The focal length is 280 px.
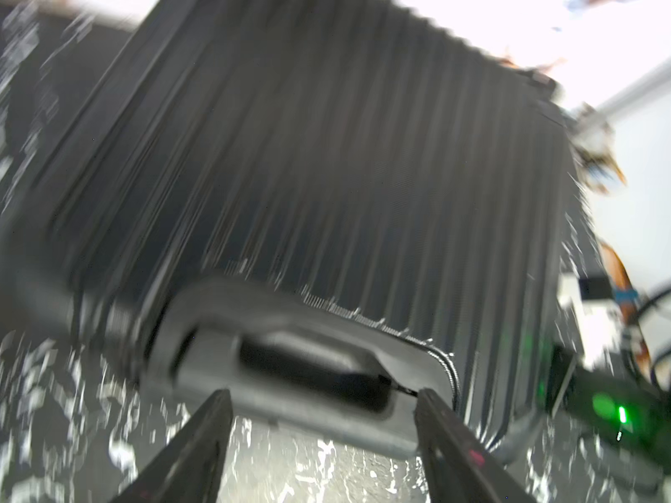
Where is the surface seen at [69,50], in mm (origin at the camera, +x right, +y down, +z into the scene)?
(-359, -255, 364)

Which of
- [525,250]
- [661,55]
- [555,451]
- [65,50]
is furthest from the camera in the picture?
[661,55]

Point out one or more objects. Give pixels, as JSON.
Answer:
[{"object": "handle", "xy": [307, 371]}]

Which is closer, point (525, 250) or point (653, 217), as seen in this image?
point (525, 250)

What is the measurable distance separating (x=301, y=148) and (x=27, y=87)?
1.346ft

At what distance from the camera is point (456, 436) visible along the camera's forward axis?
72mm

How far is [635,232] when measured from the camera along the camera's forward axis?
1.893 ft

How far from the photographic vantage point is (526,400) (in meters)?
0.255

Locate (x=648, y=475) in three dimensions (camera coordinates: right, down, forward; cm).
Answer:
(25.3, 16.9, 24.0)

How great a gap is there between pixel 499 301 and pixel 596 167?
64.2 centimetres

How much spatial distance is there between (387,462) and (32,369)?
0.411 m

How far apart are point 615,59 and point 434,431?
72.5 centimetres

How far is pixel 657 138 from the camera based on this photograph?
1.821 feet

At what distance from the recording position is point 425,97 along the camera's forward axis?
0.245m

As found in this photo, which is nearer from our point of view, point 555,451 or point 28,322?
point 28,322

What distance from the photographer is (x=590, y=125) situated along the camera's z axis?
637mm

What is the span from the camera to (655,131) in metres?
0.559

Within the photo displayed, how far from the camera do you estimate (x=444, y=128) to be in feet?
0.795
